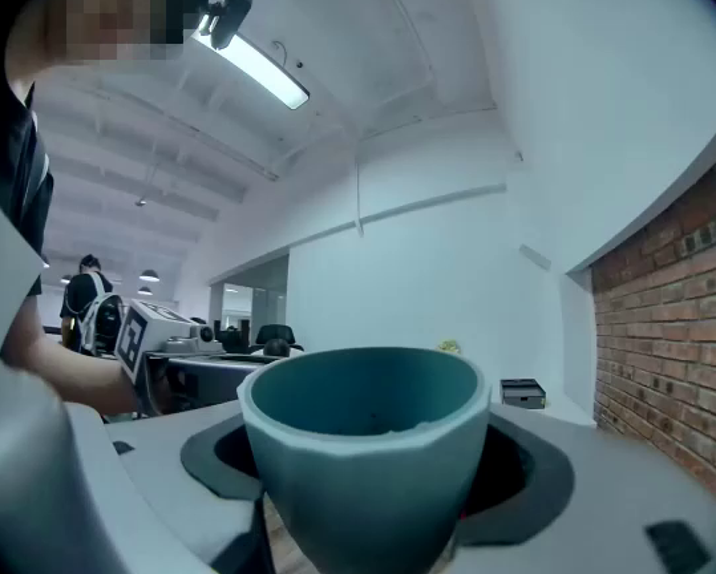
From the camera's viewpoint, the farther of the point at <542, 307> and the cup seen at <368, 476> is the point at <542, 307>.
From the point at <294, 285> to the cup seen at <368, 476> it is 2.33 meters.
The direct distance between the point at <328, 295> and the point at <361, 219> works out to 0.78 meters.
